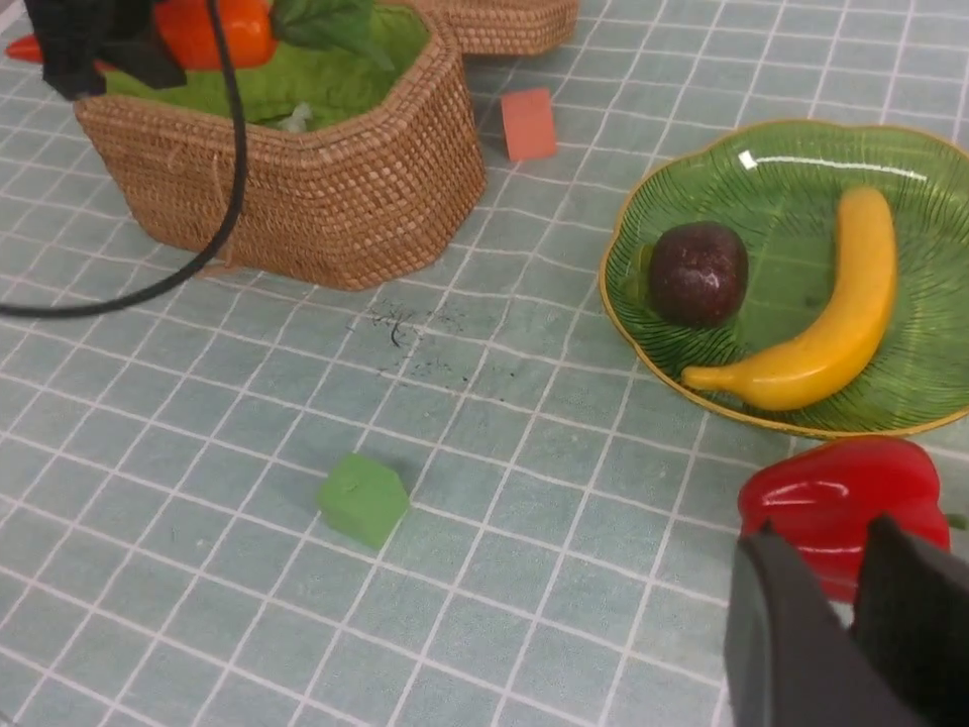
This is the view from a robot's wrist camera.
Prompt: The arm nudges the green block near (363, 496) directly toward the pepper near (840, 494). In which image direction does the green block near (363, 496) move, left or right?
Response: right

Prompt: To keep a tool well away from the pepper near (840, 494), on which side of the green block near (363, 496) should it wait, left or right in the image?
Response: left

